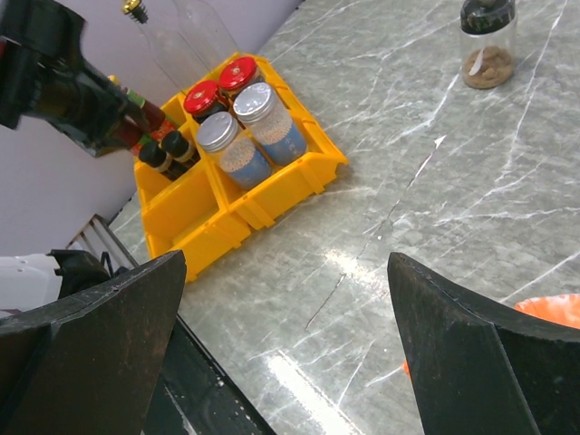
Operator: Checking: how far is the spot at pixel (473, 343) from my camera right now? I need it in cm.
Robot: 7.5
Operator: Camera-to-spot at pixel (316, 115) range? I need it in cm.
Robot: 62.1
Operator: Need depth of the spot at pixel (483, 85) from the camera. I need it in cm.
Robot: 49.1
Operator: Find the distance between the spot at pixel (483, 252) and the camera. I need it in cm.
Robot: 39.1
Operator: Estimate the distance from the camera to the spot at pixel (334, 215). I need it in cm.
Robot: 50.2
